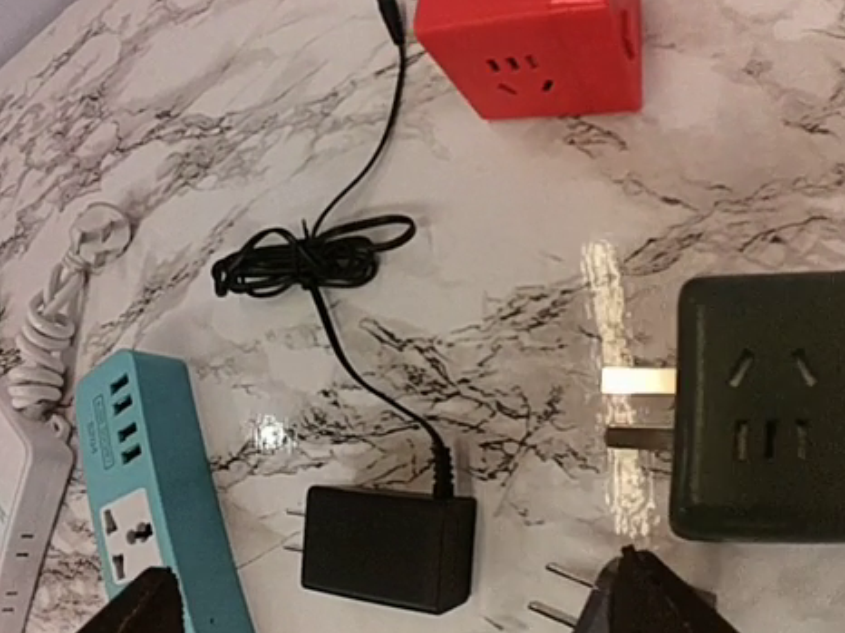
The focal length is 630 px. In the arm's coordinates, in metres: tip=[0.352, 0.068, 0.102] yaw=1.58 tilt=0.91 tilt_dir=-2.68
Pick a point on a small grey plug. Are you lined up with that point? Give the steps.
Small grey plug: at (584, 617)
Where the gripper would land, going straight down: (547, 548)
Gap right in the image: about 0.017 m
Gap up in the image: about -0.017 m
Image right, in the arm's axes = (cos(yaw), sin(yaw)) = (cos(1.58), sin(1.58)) = (-0.009, 1.000)
Image up, in the arm's axes = (-sin(yaw), cos(yaw)) = (-1.000, -0.009)
Move = gap right * image right + gap up * image up = 0.017 * (-0.009, 1.000) + (-0.017) * (-1.000, -0.009) = (0.017, 0.017) m
Target = tip + move = (0.352, 0.068) + (0.017, 0.017) = (0.369, 0.085) m
Distance to move = sqrt(0.017^2 + 0.017^2) = 0.024 m
Lined up (within 0.02 m)? 0.024 >= 0.02, so no
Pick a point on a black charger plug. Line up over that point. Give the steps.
Black charger plug: at (387, 548)
Where the gripper would land, going straight down: (547, 548)
Gap right in the image: about -0.041 m
Gap up in the image: about 0.002 m
Image right, in the arm's axes = (cos(yaw), sin(yaw)) = (cos(1.58), sin(1.58)) = (-0.009, 1.000)
Image up, in the arm's axes = (-sin(yaw), cos(yaw)) = (-1.000, -0.009)
Move = gap right * image right + gap up * image up = -0.041 * (-0.009, 1.000) + 0.002 * (-1.000, -0.009) = (-0.002, -0.041) m
Target = tip + move = (0.352, 0.068) + (-0.002, -0.041) = (0.350, 0.027) m
Distance to move = sqrt((-0.002)^2 + (-0.041)^2) = 0.041 m
Lined up before the move (within 0.02 m)? 0.041 >= 0.02, so no
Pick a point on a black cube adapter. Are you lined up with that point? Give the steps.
Black cube adapter: at (798, 405)
Where the gripper would land, going straight down: (547, 548)
Gap right in the image: about 0.070 m
Gap up in the image: about 0.028 m
Image right, in the arm's axes = (cos(yaw), sin(yaw)) = (cos(1.58), sin(1.58)) = (-0.009, 1.000)
Image up, in the arm's axes = (-sin(yaw), cos(yaw)) = (-1.000, -0.009)
Move = gap right * image right + gap up * image up = 0.070 * (-0.009, 1.000) + 0.028 * (-1.000, -0.009) = (-0.029, 0.070) m
Target = tip + move = (0.352, 0.068) + (-0.029, 0.070) = (0.323, 0.138) m
Distance to move = sqrt((-0.029)^2 + 0.070^2) = 0.076 m
Lined up (within 0.02 m)? 0.076 >= 0.02, so no
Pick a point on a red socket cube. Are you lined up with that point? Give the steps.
Red socket cube: at (532, 0)
Where the gripper would land, going straight down: (547, 548)
Gap right in the image: about 0.027 m, after correcting for the viewing angle (in raw pixels, the point is left of the landing spot)
Gap up in the image: about 0.143 m
Image right, in the arm's axes = (cos(yaw), sin(yaw)) = (cos(1.58), sin(1.58)) = (-0.009, 1.000)
Image up, in the arm's axes = (-sin(yaw), cos(yaw)) = (-1.000, -0.009)
Move = gap right * image right + gap up * image up = 0.027 * (-0.009, 1.000) + 0.143 * (-1.000, -0.009) = (-0.143, 0.026) m
Target = tip + move = (0.352, 0.068) + (-0.143, 0.026) = (0.209, 0.094) m
Distance to move = sqrt((-0.143)^2 + 0.026^2) = 0.145 m
Lined up (within 0.02 m)? 0.145 >= 0.02, so no
